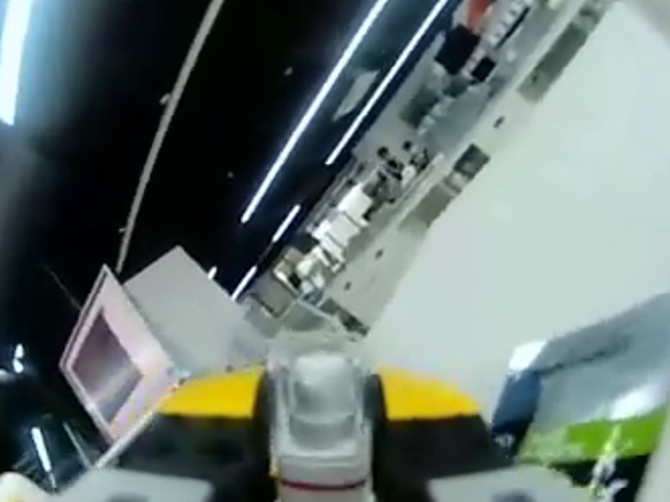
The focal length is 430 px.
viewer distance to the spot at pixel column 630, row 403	131 mm
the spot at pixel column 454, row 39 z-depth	4352 mm
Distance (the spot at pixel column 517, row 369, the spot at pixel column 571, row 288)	65 mm
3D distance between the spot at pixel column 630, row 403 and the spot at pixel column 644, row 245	105 mm
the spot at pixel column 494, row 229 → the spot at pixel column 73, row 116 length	2744 mm
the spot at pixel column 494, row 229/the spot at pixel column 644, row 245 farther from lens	the spot at pixel column 494, row 229
